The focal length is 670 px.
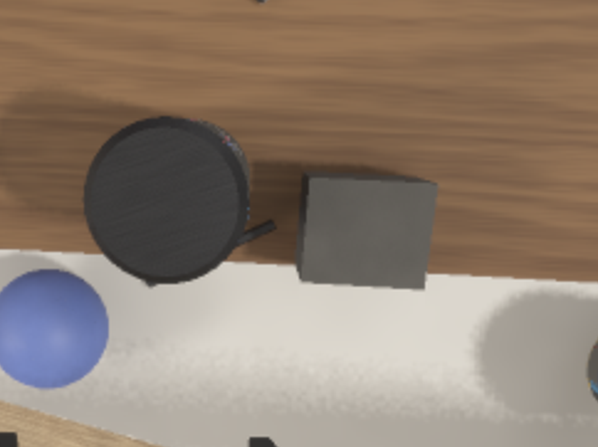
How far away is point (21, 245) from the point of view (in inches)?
14.77

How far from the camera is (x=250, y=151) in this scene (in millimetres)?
378

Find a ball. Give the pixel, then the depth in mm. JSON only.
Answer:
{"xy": [48, 329], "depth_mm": 319}

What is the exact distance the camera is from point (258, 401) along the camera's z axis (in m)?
0.399

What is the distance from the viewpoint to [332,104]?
37.8cm

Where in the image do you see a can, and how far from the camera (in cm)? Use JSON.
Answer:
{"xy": [169, 198], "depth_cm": 25.7}

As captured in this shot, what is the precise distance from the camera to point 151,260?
260mm

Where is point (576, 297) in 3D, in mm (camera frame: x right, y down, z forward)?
(151, 43, 403)

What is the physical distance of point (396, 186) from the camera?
1.108ft

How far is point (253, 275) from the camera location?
1.274 ft

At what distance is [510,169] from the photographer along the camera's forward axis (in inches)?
15.34

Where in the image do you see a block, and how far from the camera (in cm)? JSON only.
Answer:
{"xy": [364, 230], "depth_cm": 34.0}
